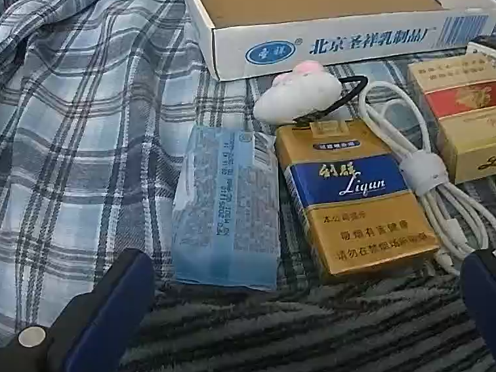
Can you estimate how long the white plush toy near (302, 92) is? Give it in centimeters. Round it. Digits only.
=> 4
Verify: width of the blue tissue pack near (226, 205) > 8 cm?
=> No
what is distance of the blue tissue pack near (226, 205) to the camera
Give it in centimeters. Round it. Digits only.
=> 15
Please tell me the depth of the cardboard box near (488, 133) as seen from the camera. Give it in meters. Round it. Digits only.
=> 0.20
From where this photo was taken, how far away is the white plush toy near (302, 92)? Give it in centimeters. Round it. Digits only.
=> 20
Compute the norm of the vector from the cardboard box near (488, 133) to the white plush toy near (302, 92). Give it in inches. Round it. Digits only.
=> 4
